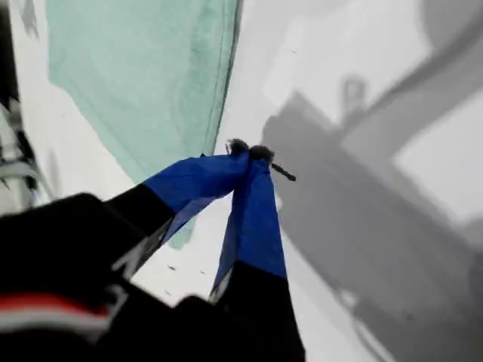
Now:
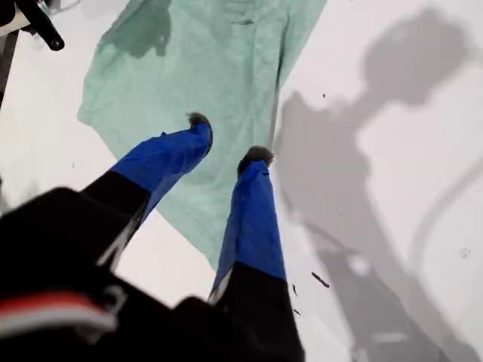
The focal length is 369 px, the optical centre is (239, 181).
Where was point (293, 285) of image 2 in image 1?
hidden
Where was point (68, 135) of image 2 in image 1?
[53, 89]
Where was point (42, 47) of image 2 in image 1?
[22, 7]
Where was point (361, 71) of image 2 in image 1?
out of view
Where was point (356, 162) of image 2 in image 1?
out of view
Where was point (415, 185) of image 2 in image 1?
out of view
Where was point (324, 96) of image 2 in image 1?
out of view
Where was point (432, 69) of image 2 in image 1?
out of view
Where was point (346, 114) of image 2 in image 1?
out of view
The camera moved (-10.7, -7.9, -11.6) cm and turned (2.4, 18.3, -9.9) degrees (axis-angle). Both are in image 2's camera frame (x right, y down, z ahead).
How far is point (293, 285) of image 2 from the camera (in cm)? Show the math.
Same point in image 1: hidden, so can't triangulate
Depth ≈ 30.3 cm
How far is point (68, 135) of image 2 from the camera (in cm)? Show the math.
Same point in image 1: (53, 89)
Lens distortion: small
Corrected for the turn = (53, 89) rotated by (-2.4, -18.3, 9.9) degrees = (-101, 35)
Shift in x = -101 − 68 = -169 px
Pixels from centre = -101 − 239 = -340 px
Depth = (focal length × move right − pixels from centre × move ahead) / shift = (369 × (-10.7) − (-340) × (-11.6)) / (-169) = (-3948.3 − 3944) / (-169) = -7892.3 / (-169) = 46.7 cm
